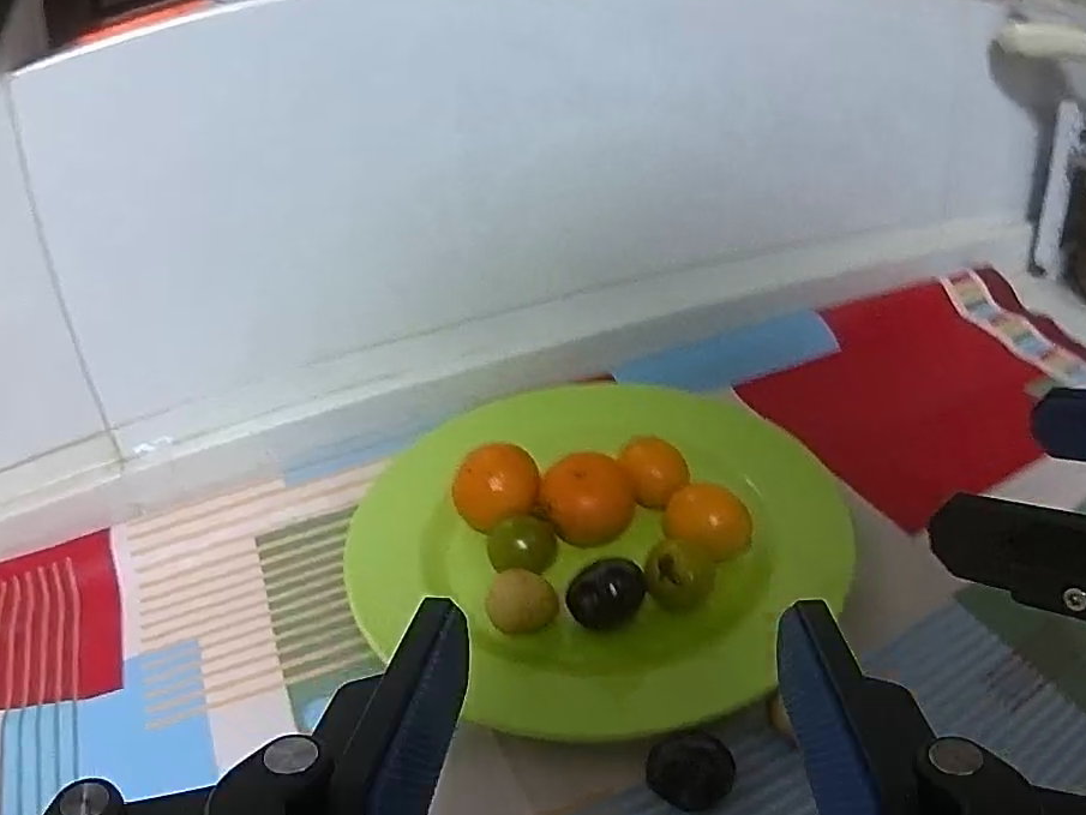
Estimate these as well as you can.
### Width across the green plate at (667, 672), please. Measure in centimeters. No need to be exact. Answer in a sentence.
Width-wise, the green plate at (667, 672) comes in at 21 centimeters.

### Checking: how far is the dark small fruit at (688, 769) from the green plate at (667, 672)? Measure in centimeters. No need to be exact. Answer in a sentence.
Taking depth into account, the dark small fruit at (688, 769) and the green plate at (667, 672) are 5 centimeters apart.

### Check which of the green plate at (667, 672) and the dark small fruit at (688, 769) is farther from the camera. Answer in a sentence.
Given the green plate at (667, 672) and the dark small fruit at (688, 769), the farther one from the lens is the green plate.

